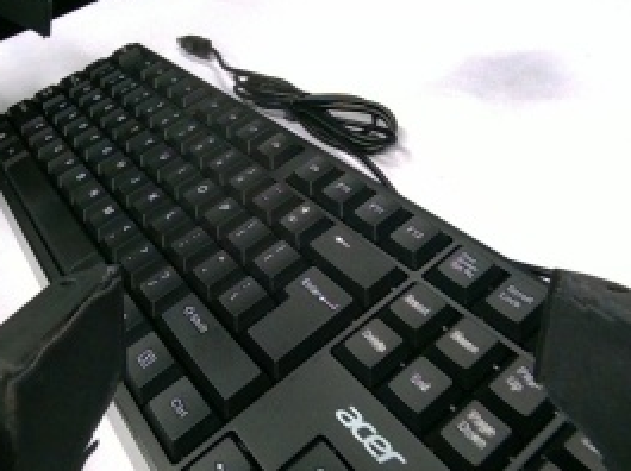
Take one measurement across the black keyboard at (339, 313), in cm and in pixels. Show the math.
Actual size ≈ 13.0 cm
Endpoints: (128, 428), (476, 240)
Apparent size = √((476 - 128)² + (428 - 240)²) = 396 px
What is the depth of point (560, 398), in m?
0.090
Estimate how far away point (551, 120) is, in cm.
24.5
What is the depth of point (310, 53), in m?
0.341
